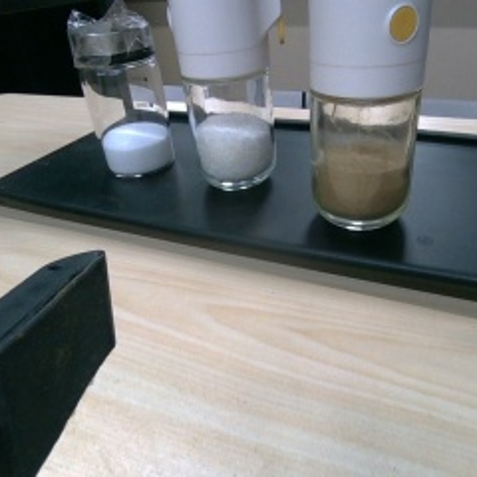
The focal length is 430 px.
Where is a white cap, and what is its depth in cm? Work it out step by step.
Position in the image: (370, 34)
Opposite edges: (311, 49), (426, 49)
Size in the image = 426 - 311 = 115 px
Actual size ~ 5.5 cm
Depth = focal length * actual size / size in the image = 430 * 5.5 / 115 = 20.6 cm
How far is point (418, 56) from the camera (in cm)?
20.7
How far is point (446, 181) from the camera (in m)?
0.31
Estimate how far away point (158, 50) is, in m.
1.75
